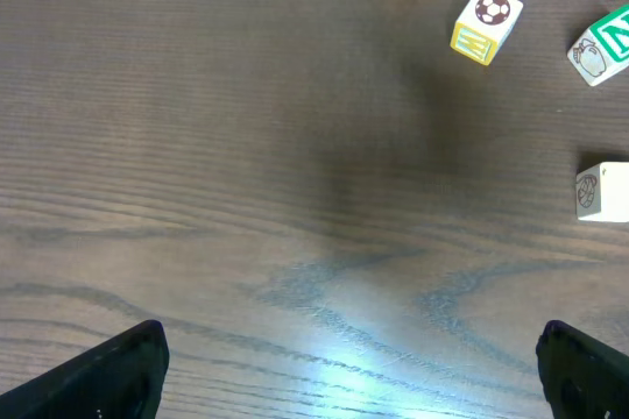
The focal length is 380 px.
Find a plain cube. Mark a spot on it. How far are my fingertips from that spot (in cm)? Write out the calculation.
Where the fingertips would meet: at (344, 344), depth ≈ 9.5 cm
Plain cube: at (616, 185), depth ≈ 20.7 cm
Ahead = object depth - fingertip depth = 20.7 - 9.5 = 11.2 cm
Right of the fingertips ≈ 14.9 cm
Down from the fingertips ≈ -4.7 cm
Straight-line distance = sqrt(ahead^2 + right^2 + down^2) = sqrt(11.2^2 + 14.9^2 + (-4.7)^2) = 19.2 cm
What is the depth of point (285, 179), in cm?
26.2
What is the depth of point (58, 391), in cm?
6.5
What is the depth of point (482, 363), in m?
0.231
